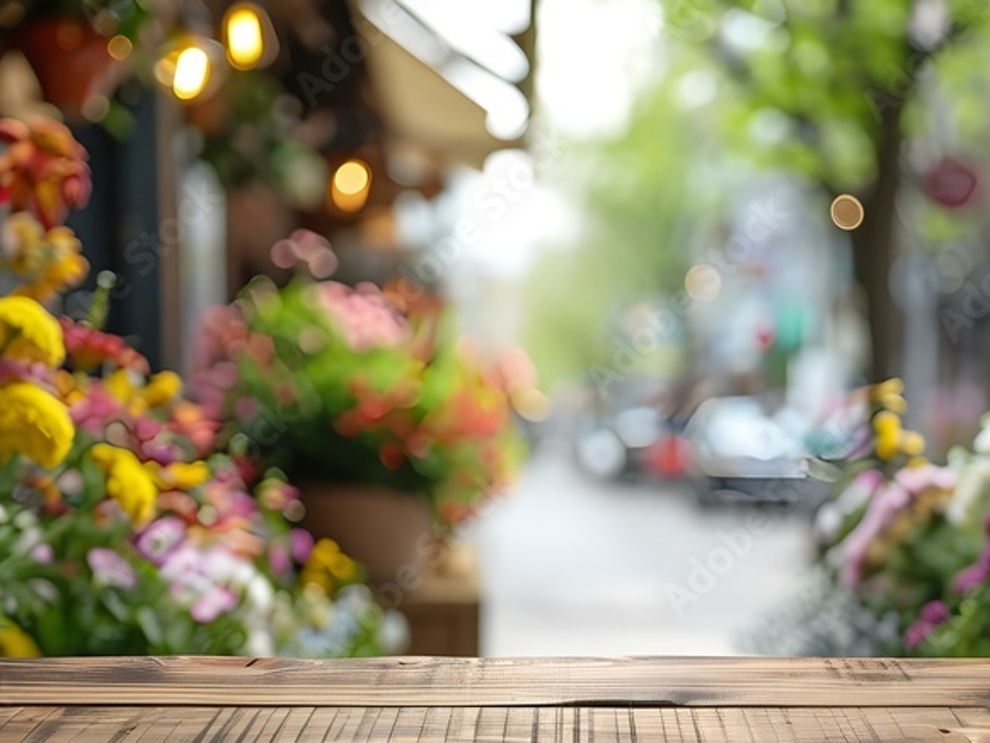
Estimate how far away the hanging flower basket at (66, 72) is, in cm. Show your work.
Opposite edges: (19, 27), (105, 90)
Actual span: about 30.5 cm
Apparent span = sqrt((105 - 19)^2 + (90 - 27)^2) = 107 px
Focal length: about 1540 px
Distance from the camera = focal length * actual span / apparent span = 1540 * 30.5 / 107 = 439.0 cm
